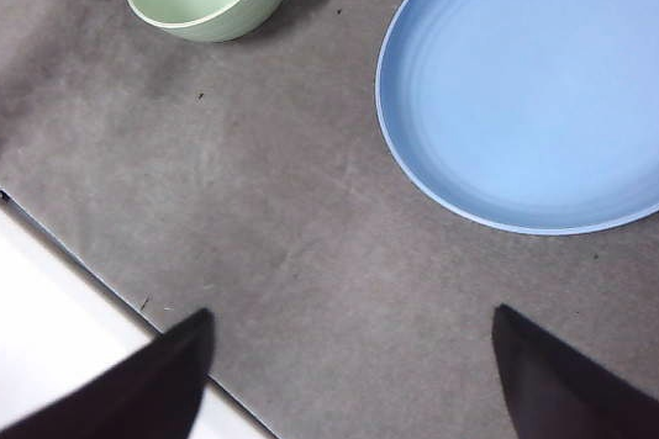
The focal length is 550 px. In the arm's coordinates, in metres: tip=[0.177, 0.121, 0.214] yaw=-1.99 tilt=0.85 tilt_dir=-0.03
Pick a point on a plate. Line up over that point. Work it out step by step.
Plate: at (558, 70)
Going straight down, the gripper lands at: (499, 386)
Error right in the picture ≈ 0.052 m
Error up in the picture ≈ 0.174 m
Picture right, in the arm's axes = (cos(yaw), sin(yaw)) = (cos(-1.99), sin(-1.99)) = (-0.407, -0.913)
Picture up, in the arm's axes = (-sin(yaw), cos(yaw)) = (0.913, -0.407)
Move = error right × picture right + error up × picture up = 0.052 × (-0.407, -0.913) + 0.174 × (0.913, -0.407) = (0.138, -0.118) m
Target = tip + move = (0.177, 0.121) + (0.138, -0.118) = (0.315, 0.003) m
Length of the move = √(0.138² + (-0.118)²) = 0.182 m
Lined up before moving (within 0.02 m)? 0.182 ≥ 0.02, so no
